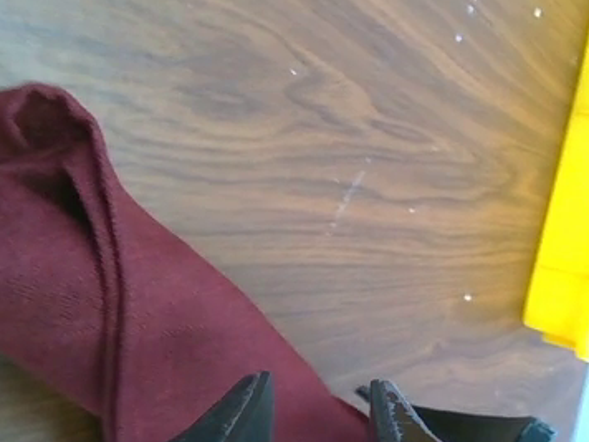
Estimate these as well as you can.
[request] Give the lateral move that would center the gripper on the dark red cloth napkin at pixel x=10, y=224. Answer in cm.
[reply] left: 7.4 centimetres
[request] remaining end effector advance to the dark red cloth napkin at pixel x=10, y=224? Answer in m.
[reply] 0.033 metres
